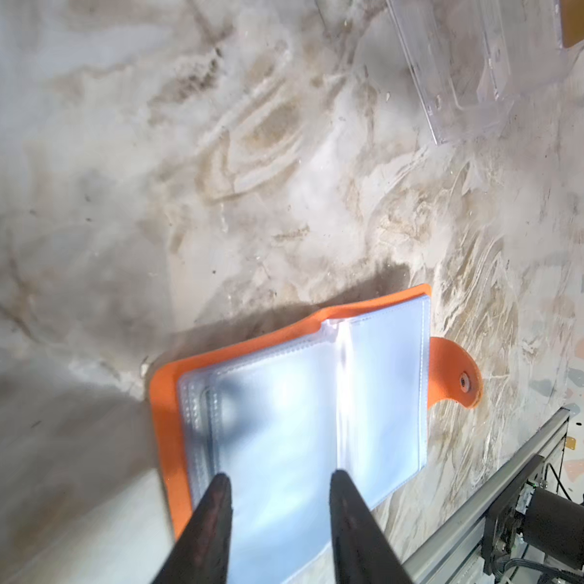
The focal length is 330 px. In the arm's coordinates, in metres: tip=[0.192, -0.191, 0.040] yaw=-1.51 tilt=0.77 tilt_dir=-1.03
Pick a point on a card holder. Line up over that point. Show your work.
Card holder: pixel (165, 404)
Where the gripper would land: (237, 462)
Error right in the picture ≈ -0.020 m
Error up in the picture ≈ 0.022 m
Picture right, in the arm's axes = (cos(yaw), sin(yaw)) = (cos(-1.51), sin(-1.51)) = (0.061, -0.998)
Picture up, in the arm's axes = (-sin(yaw), cos(yaw)) = (0.998, 0.061)
Move = error right * picture right + error up * picture up = -0.020 * (0.061, -0.998) + 0.022 * (0.998, 0.061) = (0.021, 0.021) m
Target = tip + move = (0.192, -0.191) + (0.021, 0.021) = (0.213, -0.170) m
Length of the move = sqrt(0.021^2 + 0.021^2) = 0.030 m
Lined up already (within 0.02 m)? 0.030 >= 0.02, so no
